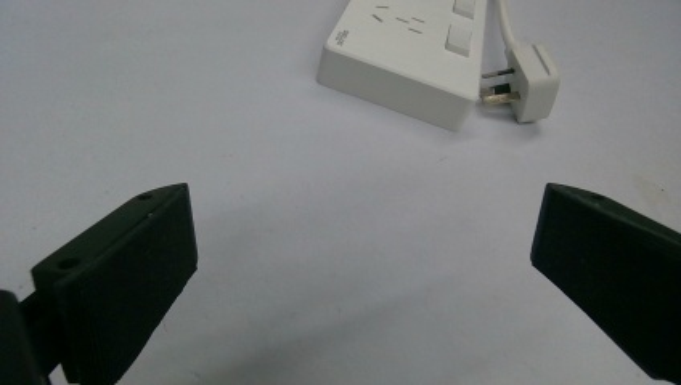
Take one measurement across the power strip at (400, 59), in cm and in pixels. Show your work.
Actual size ~ 8.9 cm
Opposite edges: (323, 54), (480, 65)
Apparent size = sqrt((480 - 323)**2 + (65 - 54)**2) = 157 px
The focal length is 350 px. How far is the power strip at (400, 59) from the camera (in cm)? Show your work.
Distance from the camera = focal length * actual size / apparent size = 350 * 8.9 / 157 = 19.8 cm
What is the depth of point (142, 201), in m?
0.078
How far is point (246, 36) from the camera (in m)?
0.211
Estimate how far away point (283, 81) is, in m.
0.195
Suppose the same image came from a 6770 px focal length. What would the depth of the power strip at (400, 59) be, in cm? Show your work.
Distance from the camera = focal length * actual size / apparent size = 6770 * 8.9 / 157 = 383.8 cm
